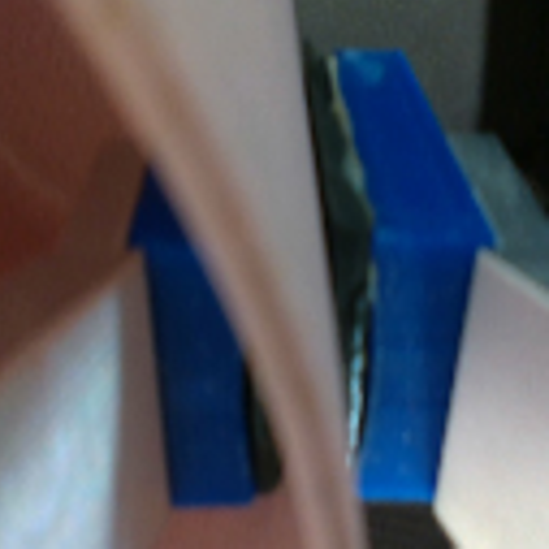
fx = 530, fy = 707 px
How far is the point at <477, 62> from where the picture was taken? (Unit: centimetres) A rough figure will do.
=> 56 cm
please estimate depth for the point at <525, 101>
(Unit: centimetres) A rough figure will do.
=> 57 cm
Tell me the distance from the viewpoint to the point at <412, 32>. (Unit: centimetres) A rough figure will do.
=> 53 cm
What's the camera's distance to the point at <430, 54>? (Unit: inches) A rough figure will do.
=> 21 in
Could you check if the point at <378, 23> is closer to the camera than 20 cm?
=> No
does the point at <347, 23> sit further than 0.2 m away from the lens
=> Yes
